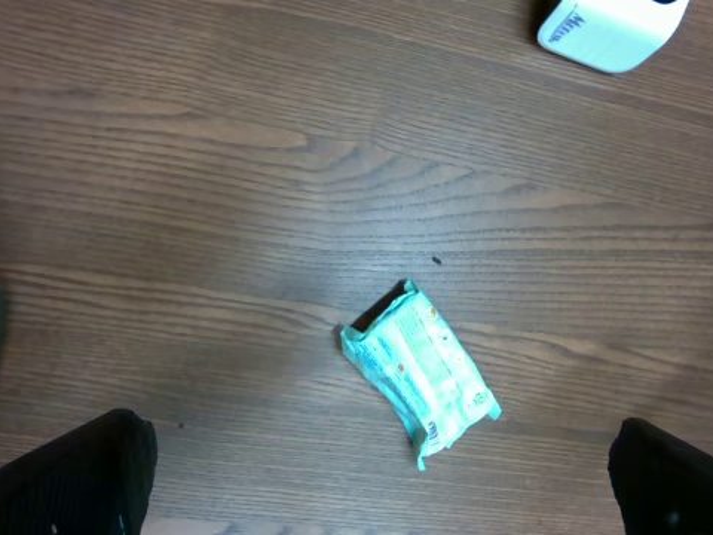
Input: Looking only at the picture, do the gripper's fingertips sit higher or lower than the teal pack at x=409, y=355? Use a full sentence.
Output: The gripper's fingertips are lower in the picture.
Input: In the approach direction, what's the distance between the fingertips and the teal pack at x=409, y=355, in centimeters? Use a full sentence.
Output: The teal pack at x=409, y=355 lies ahead of the gripper tips, along the gripper axis, by 20.6 cm.
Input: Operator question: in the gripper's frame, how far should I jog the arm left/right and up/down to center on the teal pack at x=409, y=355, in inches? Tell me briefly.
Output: The gripper should go 0.8 in right and 5.1 in down.
